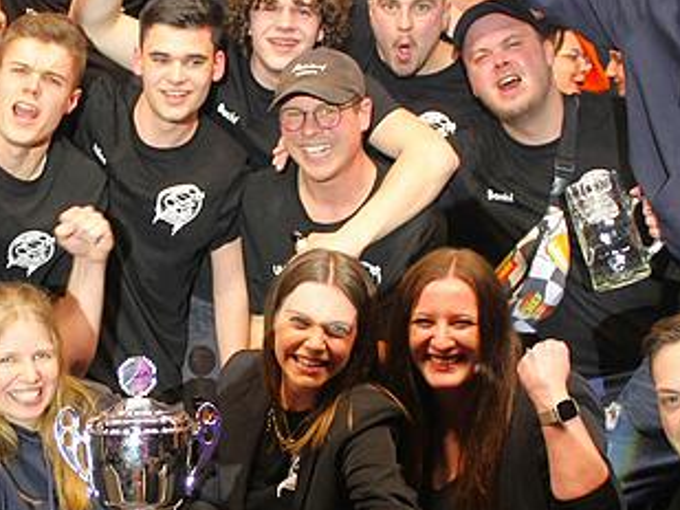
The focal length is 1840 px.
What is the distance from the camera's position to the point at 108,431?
422cm

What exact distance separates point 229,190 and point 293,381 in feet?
2.62

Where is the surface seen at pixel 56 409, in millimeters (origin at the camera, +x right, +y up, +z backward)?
(-689, -377, -4453)

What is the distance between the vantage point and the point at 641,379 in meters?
4.84

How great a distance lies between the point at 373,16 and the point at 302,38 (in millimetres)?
253

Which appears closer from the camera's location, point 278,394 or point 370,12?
point 278,394

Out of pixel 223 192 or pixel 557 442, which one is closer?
pixel 557 442

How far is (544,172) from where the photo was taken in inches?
206

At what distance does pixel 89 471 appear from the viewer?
4.38 meters

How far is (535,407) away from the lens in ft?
14.3

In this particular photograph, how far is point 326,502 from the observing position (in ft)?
14.1

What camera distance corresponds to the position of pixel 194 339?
205 inches

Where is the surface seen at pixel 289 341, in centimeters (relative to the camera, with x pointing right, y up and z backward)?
(-12, -21, -445)

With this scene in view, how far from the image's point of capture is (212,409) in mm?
4613

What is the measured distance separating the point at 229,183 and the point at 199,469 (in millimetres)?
902

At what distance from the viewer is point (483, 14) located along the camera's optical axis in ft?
17.4

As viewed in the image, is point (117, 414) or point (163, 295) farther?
point (163, 295)

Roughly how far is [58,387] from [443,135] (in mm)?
1417

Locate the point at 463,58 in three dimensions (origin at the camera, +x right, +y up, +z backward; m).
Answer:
(0.36, 0.57, -5.37)

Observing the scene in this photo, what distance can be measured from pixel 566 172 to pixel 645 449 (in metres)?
0.80

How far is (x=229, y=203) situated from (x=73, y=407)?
0.88 m
